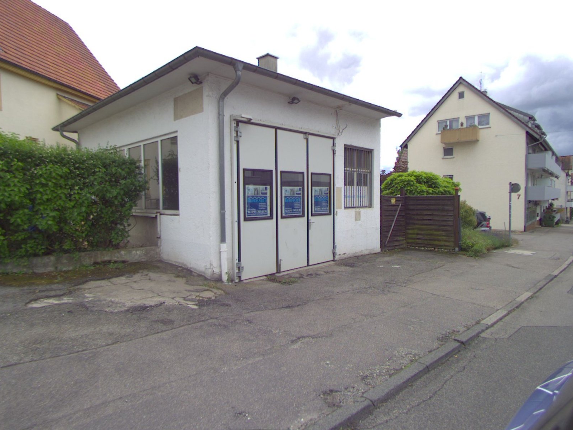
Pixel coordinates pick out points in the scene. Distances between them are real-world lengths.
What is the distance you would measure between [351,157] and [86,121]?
333 inches

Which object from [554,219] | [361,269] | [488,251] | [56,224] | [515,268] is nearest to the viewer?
[56,224]

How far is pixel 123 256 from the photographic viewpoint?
7755 mm

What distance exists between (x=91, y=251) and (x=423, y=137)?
35.8m

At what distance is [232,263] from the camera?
7295 millimetres

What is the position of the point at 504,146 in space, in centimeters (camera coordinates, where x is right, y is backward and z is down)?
(1932, -3298, -585)

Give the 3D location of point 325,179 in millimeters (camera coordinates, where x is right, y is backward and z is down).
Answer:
(1060, -9812, -933)

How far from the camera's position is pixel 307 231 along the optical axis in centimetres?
889

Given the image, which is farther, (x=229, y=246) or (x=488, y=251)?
(x=488, y=251)

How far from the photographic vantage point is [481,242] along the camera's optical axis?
40.0 ft

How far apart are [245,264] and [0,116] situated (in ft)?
43.5

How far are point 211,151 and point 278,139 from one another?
67.8 inches

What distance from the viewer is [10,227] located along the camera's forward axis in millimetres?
6711

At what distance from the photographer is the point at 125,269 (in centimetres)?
710

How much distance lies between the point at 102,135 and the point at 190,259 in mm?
5792

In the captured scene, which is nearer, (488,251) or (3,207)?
(3,207)

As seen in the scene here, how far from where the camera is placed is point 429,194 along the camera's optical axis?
12971 mm

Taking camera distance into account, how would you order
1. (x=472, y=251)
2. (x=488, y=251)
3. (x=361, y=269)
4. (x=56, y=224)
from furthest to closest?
(x=488, y=251) → (x=472, y=251) → (x=361, y=269) → (x=56, y=224)

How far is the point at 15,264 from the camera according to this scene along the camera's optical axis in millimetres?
6539

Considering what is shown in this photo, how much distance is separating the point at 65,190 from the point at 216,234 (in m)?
3.75

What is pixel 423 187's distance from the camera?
13.5 m

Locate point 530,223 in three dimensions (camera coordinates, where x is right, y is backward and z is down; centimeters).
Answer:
(2178, -3346, 75)
